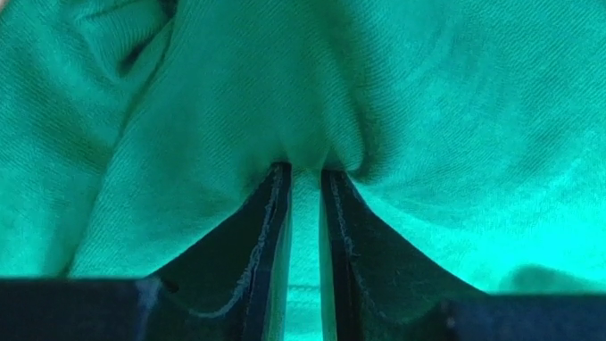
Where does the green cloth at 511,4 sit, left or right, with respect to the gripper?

right

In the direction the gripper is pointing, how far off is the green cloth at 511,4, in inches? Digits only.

0.7

